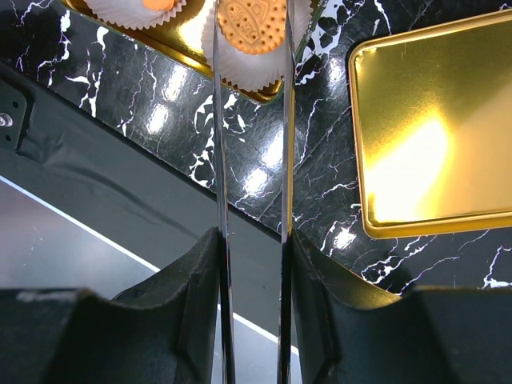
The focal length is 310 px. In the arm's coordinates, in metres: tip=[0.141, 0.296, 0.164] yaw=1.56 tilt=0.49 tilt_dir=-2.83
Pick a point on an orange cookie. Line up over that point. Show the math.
Orange cookie: pixel (252, 22)
Spot straight below the gripper: (284, 150)
Error right in the image ≈ -0.017 m
Error up in the image ≈ 0.099 m
Image right, in the arm's axes = (cos(yaw), sin(yaw)) = (cos(1.56), sin(1.56)) = (0.011, 1.000)
Image up, in the arm's axes = (-sin(yaw), cos(yaw)) = (-1.000, 0.011)
Move = error right · image right + error up · image up = -0.017 · (0.011, 1.000) + 0.099 · (-1.000, 0.011) = (-0.099, -0.016) m
Target = tip + move = (0.141, 0.296) + (-0.099, -0.016) = (0.042, 0.280) m
Length of the move = √((-0.099)² + (-0.016)²) = 0.100 m
Lined up already (within 0.02 m)? 0.100 ≥ 0.02, so no
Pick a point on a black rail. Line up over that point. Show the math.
Black rail: pixel (103, 185)
Spot straight below the gripper: (284, 150)
Error right in the image ≈ -0.192 m
Error up in the image ≈ -0.042 m
Image right, in the arm's axes = (cos(yaw), sin(yaw)) = (cos(1.56), sin(1.56)) = (0.011, 1.000)
Image up, in the arm's axes = (-sin(yaw), cos(yaw)) = (-1.000, 0.011)
Move = error right · image right + error up · image up = -0.192 · (0.011, 1.000) + (-0.042) · (-1.000, 0.011) = (0.040, -0.192) m
Target = tip + move = (0.141, 0.296) + (0.040, -0.192) = (0.181, 0.104) m
Length of the move = √(0.040² + (-0.192)²) = 0.196 m
Lined up already (within 0.02 m)? 0.196 ≥ 0.02, so no
